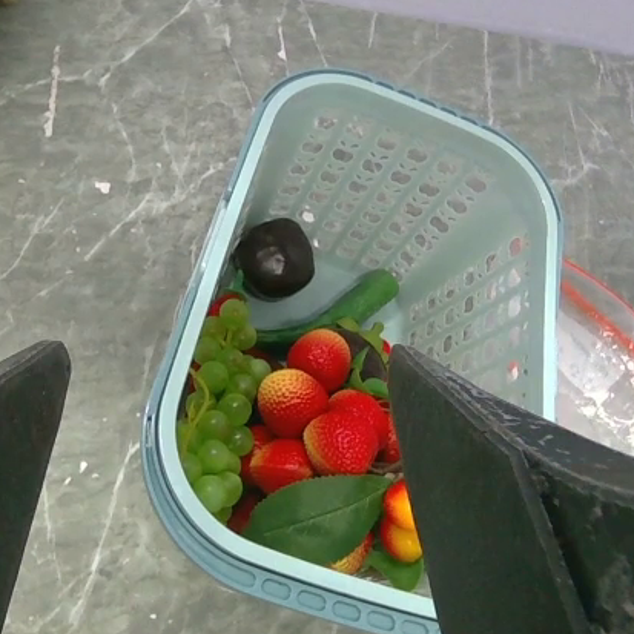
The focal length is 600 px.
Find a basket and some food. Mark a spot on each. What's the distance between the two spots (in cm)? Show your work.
Basket: at (396, 183), depth ≈ 41.9 cm
Food: at (274, 255), depth ≈ 43.2 cm
Difference in the image plane ≈ 9.9 cm
Depth difference = 43.2 - 41.9 = 1.3 cm
Straight-line distance = sqrt(difference in the image plane^2 + depth difference^2) = sqrt(9.9^2 + 1.3^2) = 10.0 cm
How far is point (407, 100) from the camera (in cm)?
37.0
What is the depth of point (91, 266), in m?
0.456
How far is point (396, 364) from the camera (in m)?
0.145
